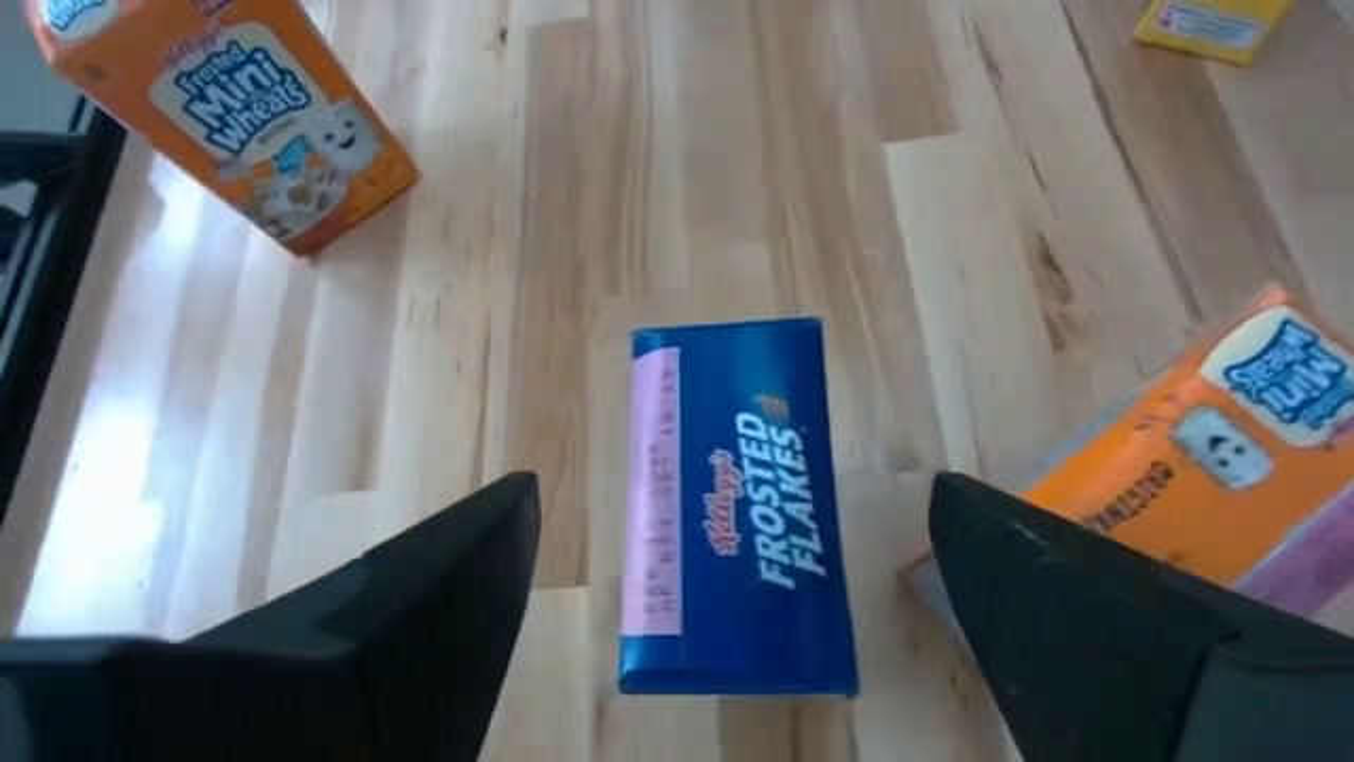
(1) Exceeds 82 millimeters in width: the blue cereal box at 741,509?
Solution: no
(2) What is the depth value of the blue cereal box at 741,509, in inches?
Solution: roughly 4.9 inches
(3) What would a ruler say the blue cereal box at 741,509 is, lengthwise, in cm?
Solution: roughly 6.9 centimeters
